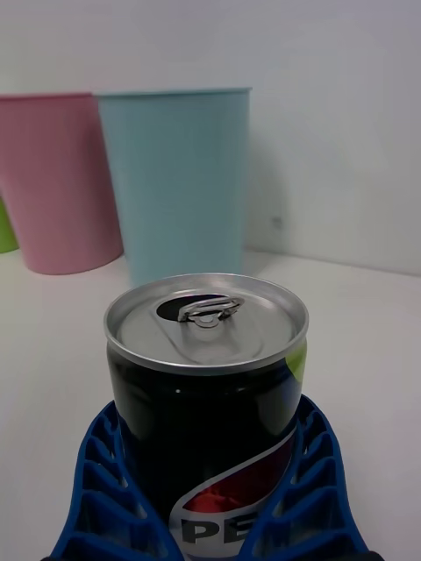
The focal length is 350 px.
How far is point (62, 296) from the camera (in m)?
0.424
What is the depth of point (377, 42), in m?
0.362
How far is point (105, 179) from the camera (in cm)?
45.6
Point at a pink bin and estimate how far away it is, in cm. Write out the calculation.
Location: (57, 175)
Opposite edges: (39, 96), (70, 274)
Apparent size = √((70 − 39)² + (274 − 96)²) = 181 px
Physical size ≈ 21.7 cm
Depth = focal length × physical size ÷ apparent size = 350 × 21.7 ÷ 181 = 42.0 cm
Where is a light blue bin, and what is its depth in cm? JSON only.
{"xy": [175, 184], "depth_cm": 33.2}
